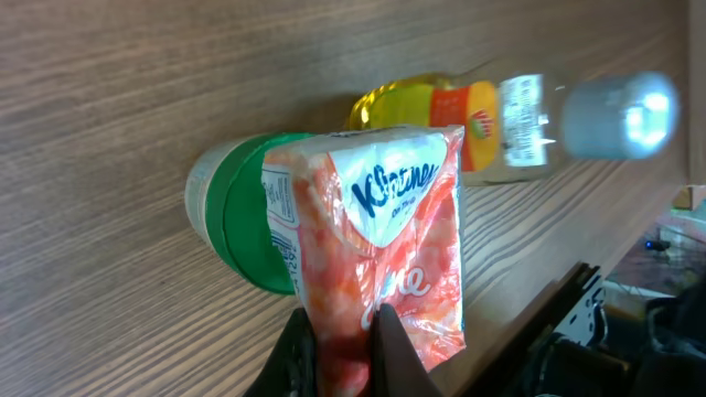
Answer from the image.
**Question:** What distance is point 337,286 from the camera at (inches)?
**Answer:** It's about 3.0 inches away.

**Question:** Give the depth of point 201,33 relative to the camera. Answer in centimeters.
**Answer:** About 19.0 centimeters from the camera.

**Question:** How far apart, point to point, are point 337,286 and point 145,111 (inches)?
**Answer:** Straight line: 6.2 inches.

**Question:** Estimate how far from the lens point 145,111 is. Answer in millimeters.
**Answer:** About 180 millimeters.

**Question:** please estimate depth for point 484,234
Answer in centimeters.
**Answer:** It's 34.0 centimeters away.

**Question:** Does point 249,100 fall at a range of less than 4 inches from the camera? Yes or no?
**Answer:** No

